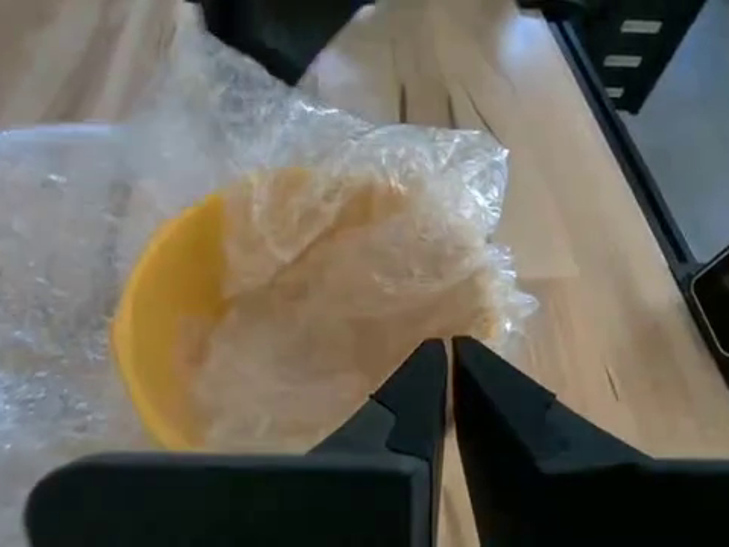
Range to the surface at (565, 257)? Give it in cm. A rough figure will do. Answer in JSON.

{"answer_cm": 26}

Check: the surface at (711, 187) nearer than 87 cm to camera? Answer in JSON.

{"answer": false}

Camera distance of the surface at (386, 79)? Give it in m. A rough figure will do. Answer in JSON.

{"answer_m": 0.34}

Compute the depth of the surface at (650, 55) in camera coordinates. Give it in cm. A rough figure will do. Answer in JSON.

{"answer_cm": 55}

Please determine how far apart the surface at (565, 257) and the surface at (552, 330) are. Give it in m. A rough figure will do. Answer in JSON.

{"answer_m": 0.05}

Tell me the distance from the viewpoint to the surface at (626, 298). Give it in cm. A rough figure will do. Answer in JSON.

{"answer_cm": 24}

